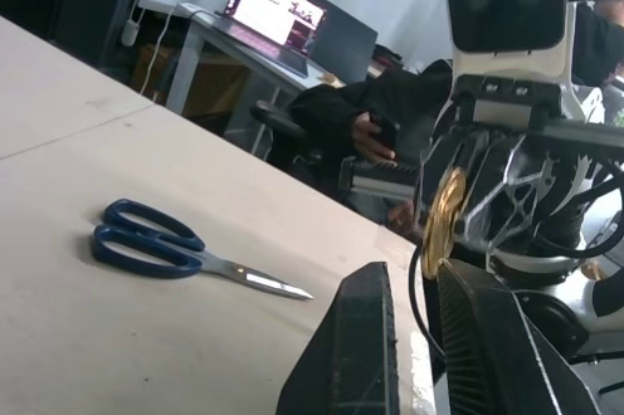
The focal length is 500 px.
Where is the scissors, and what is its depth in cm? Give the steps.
Pixel: (179, 247)
Edge pixels: (102, 225), (301, 300)
Size in pixels = sqrt((301 - 102)^2 + (300 - 225)^2) = 213 px
Actual size: about 15.9 cm
Depth = focal length * actual size / size in pixels = 500 * 15.9 / 213 = 37.3 cm
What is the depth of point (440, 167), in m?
0.150
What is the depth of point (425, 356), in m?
0.438
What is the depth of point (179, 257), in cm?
36.8
